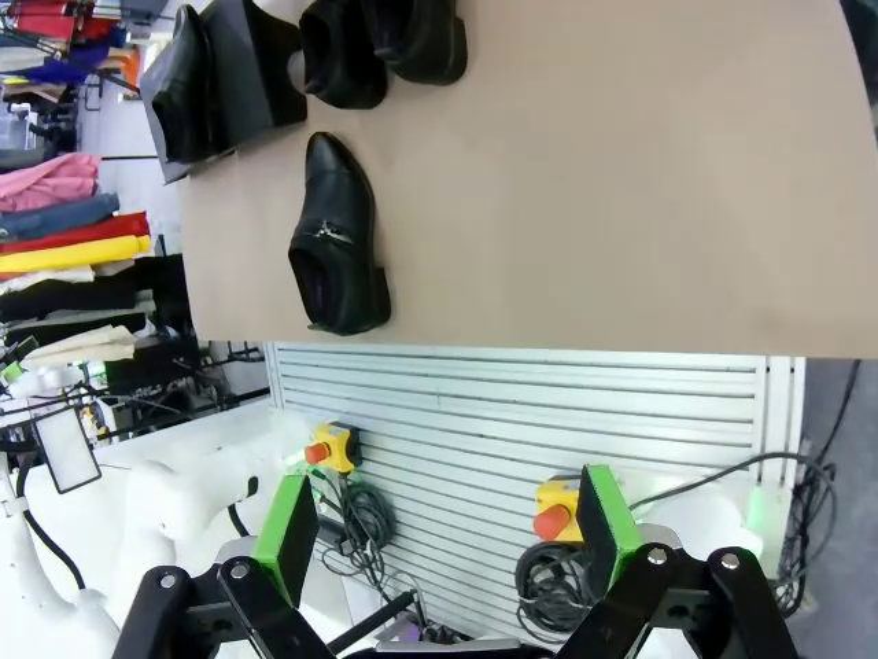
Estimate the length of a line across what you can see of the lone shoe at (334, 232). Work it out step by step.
True size ≈ 10.5 cm
Edge pixels: (291, 240), (375, 226)
Size in the image = √((375 - 291)² + (240 - 226)²) = 85 px
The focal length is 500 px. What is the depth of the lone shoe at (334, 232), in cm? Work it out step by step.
Distance from the camera = focal length × true size / size in the image = 500 × 10.5 / 85 = 61.8 cm
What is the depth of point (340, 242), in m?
0.574
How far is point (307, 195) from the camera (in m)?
0.609
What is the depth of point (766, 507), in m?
0.478
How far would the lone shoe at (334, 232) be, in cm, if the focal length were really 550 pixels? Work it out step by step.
Distance from the camera = focal length × true size / size in the image = 550 × 10.5 / 85 = 67.9 cm
